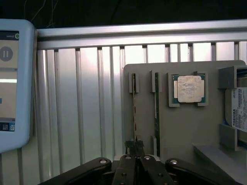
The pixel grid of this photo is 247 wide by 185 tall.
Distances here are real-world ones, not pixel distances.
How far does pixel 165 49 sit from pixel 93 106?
163 mm

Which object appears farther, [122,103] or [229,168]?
[122,103]

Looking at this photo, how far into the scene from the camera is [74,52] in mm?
273

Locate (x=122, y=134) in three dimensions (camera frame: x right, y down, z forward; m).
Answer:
(-0.002, 0.072, 0.273)

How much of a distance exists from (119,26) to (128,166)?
0.243 m

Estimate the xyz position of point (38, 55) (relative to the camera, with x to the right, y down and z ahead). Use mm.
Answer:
(-154, -71, 274)

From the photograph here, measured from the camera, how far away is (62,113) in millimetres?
277

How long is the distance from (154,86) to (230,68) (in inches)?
4.55

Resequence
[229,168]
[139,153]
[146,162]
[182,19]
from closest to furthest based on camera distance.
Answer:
[146,162]
[139,153]
[229,168]
[182,19]

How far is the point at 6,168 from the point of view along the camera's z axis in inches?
11.22

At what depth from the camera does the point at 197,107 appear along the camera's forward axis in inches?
10.19

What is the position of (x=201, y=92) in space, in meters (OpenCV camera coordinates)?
(0.127, -0.003, 0.246)

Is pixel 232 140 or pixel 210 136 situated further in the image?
pixel 210 136

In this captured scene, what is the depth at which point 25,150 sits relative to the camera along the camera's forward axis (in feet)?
0.926

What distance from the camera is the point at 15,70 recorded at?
0.246m

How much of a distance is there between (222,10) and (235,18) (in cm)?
10.0

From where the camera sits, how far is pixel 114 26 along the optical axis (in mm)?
269

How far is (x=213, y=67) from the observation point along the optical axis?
258 mm

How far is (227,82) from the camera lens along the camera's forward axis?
0.233 metres

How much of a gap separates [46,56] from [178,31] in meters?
0.241

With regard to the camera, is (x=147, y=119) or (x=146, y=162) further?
(x=147, y=119)

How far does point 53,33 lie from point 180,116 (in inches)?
10.56

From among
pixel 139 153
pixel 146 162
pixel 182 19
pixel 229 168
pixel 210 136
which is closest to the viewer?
pixel 146 162
